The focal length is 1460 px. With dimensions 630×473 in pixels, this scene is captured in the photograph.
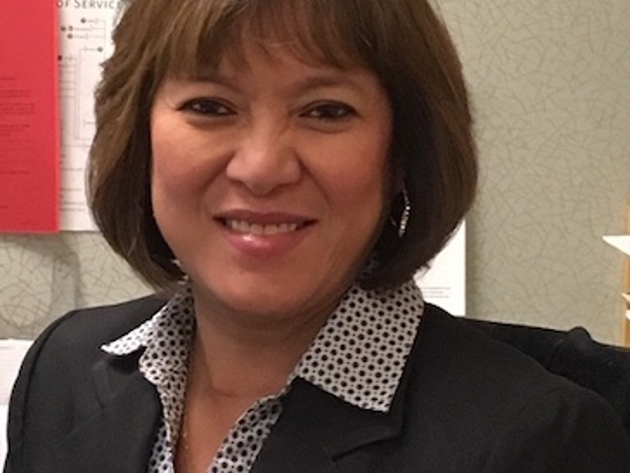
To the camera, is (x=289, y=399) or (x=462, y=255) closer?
(x=289, y=399)

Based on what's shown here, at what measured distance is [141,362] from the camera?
121 centimetres

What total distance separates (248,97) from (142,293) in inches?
33.0

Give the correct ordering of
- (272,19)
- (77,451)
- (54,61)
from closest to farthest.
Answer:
(272,19)
(77,451)
(54,61)

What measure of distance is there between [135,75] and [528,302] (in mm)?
900

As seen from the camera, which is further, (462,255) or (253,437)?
(462,255)

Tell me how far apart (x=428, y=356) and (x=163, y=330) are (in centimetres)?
24

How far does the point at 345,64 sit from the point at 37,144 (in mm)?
836

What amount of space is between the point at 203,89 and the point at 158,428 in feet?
0.96

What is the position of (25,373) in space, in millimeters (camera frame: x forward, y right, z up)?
(1309, -262, -124)

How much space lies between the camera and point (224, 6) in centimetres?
102

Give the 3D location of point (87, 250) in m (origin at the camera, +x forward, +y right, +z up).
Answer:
(1.81, -0.28, -0.02)

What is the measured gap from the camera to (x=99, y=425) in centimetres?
120

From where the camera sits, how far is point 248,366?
116 cm

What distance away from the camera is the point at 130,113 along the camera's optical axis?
3.67 ft

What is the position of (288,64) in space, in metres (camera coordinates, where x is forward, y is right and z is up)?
(1.02, -0.02, 0.12)

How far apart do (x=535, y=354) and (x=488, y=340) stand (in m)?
0.15

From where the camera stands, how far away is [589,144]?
187cm

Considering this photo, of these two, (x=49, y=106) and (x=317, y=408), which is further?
(x=49, y=106)

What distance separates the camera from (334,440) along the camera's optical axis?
1071 mm

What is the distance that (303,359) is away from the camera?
3.62ft

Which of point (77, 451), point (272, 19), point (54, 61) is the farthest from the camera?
point (54, 61)

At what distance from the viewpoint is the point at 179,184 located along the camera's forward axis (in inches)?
42.7
